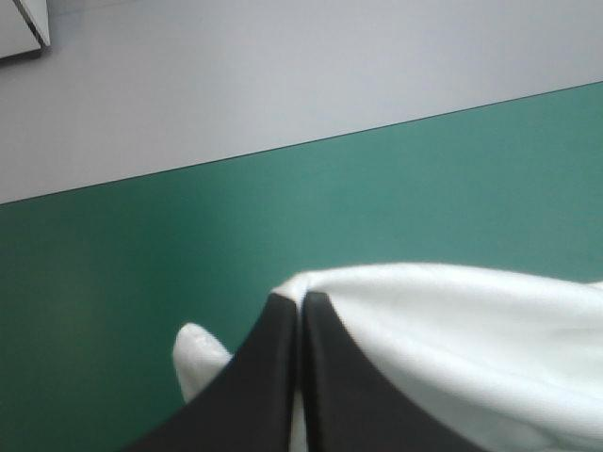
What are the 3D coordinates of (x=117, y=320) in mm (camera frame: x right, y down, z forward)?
(-185, 121, 483)

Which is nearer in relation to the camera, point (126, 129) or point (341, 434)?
point (341, 434)

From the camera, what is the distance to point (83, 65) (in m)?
0.749

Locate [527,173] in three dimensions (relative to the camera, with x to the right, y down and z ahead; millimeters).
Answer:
(269, -34, 552)

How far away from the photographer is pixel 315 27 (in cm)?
77.0

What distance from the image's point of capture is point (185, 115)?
682 mm

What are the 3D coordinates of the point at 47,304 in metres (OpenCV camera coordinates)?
(-0.265, 0.108, 0.499)

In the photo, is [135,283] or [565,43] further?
[565,43]

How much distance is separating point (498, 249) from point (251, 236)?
0.883 ft

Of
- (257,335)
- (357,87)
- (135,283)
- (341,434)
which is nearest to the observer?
(341,434)

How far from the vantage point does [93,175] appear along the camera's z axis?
0.631 metres

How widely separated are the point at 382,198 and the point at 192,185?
9.04 inches

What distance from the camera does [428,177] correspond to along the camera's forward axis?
55.8 cm

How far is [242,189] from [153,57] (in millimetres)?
331

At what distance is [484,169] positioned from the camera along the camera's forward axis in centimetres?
55.9

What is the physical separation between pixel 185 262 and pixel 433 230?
0.277m

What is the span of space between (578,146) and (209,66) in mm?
526

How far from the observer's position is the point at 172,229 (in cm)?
53.9

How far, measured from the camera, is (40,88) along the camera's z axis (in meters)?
0.726

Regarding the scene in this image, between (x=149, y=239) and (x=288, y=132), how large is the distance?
0.243m

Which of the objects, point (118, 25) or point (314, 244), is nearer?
point (314, 244)

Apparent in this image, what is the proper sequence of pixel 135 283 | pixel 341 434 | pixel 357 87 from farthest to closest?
pixel 357 87 → pixel 135 283 → pixel 341 434

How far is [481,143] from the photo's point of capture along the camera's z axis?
581 mm
